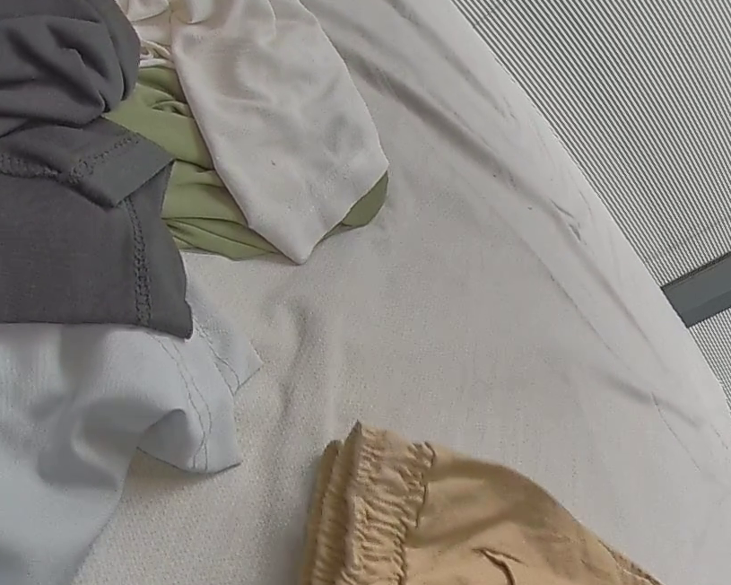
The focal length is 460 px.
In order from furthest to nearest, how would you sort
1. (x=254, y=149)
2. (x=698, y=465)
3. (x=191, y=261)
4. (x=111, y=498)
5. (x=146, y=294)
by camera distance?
(x=698, y=465) → (x=254, y=149) → (x=191, y=261) → (x=146, y=294) → (x=111, y=498)

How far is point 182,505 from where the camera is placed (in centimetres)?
15.6

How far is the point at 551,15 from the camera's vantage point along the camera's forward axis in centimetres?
99.3

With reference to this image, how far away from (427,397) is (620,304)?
20.73 inches

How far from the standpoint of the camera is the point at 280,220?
24.7 cm

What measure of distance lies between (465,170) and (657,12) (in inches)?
35.51

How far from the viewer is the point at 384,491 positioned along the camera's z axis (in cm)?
16.5

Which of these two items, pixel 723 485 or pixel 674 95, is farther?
pixel 674 95

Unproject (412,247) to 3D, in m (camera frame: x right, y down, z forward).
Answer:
(0.032, -0.032, 0.333)

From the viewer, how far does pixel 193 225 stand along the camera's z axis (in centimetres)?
21.9

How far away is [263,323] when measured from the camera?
0.728 ft

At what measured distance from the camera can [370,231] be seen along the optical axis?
31.3 cm

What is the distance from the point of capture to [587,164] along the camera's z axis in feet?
3.796

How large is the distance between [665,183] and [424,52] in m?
0.917

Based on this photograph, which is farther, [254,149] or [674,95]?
[674,95]

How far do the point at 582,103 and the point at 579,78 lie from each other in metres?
0.065

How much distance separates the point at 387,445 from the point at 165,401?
83 mm

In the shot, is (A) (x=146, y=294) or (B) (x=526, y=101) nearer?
(A) (x=146, y=294)

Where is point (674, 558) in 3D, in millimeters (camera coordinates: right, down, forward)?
(319, 280, 365)

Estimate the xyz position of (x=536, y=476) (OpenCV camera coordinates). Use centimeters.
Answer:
(11.5, 12.6, 28.8)

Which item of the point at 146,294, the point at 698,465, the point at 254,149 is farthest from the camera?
the point at 698,465

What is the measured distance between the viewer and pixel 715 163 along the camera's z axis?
1.035 m

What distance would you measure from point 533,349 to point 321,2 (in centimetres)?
37.5
